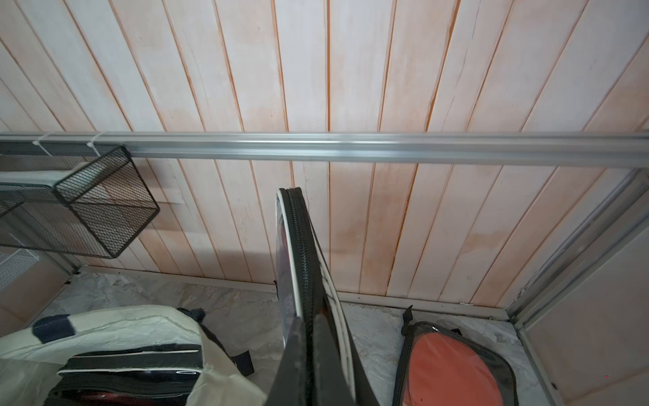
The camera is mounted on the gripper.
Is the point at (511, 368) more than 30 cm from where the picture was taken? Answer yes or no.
yes
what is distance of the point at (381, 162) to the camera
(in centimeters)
34.1 cm from the camera.
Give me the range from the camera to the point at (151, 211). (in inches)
About 18.2 in from the camera.
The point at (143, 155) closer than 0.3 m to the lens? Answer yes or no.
no
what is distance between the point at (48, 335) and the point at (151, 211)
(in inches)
Somewhere around 8.7 in.
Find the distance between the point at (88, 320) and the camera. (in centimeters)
About 30.2 cm from the camera.
